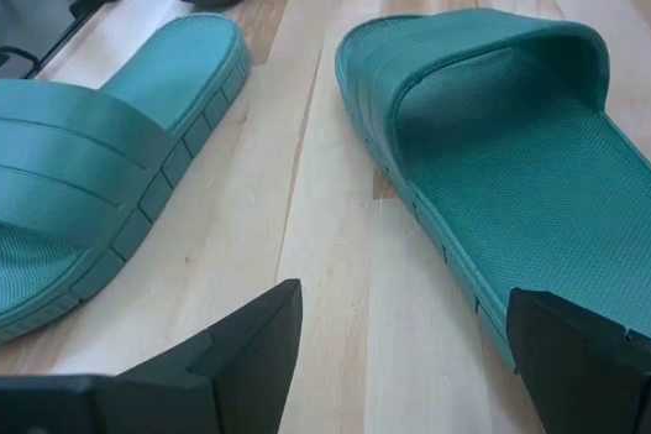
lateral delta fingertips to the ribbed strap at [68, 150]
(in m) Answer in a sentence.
The left/right displacement of the ribbed strap at [68, 150] relative to the tool tip is 0.151 m left.
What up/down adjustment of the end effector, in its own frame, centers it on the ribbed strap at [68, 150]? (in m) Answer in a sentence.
The up/down move of the end effector in its own frame that lines it up with the ribbed strap at [68, 150] is 0.023 m up.
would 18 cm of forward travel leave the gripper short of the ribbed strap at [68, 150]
No
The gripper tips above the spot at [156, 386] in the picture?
Yes.
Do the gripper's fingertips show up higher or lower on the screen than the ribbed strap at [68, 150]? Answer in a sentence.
In the picture, the gripper's fingertips appear lower than the ribbed strap at [68, 150].
